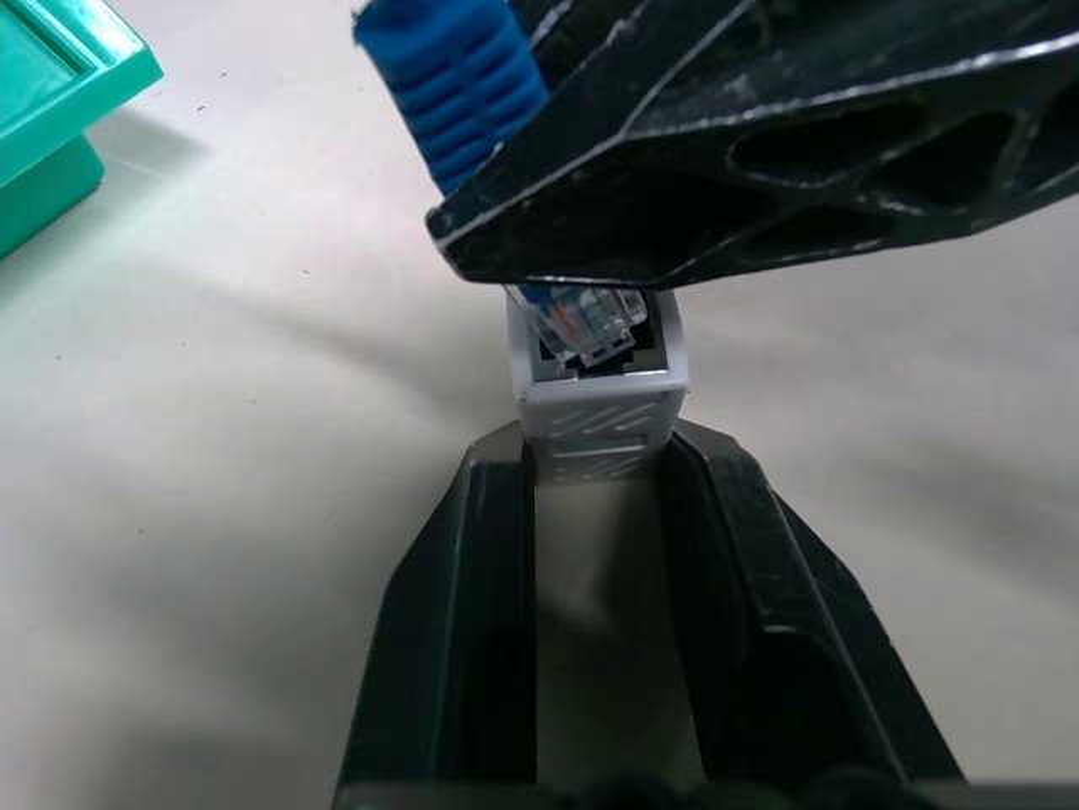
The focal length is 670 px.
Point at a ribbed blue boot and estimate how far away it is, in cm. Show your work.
Location: (452, 83)
Edge pixels: (396, 105), (522, 34)
Size in the image = √((522 − 396)² + (105 − 34)²) = 145 px
Real size ≈ 1.2 cm
Depth = focal length × real size ÷ size in the image = 670 × 1.2 ÷ 145 = 5.5 cm
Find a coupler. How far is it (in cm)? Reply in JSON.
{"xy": [597, 395], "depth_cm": 7.6}
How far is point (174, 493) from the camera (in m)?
0.109
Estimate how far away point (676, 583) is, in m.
0.084
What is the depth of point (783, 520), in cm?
6.8
